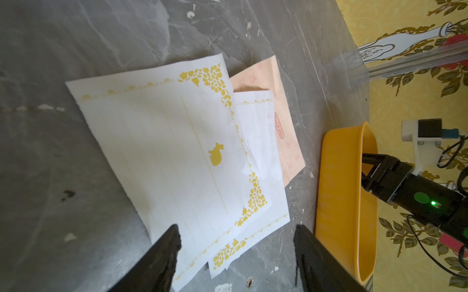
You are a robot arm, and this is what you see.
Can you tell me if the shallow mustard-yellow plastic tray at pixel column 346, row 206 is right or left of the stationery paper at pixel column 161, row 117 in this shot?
right
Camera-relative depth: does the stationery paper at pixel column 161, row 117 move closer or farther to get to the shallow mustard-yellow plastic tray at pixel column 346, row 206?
farther
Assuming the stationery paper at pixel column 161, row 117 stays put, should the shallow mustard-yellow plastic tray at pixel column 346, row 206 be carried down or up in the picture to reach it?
up
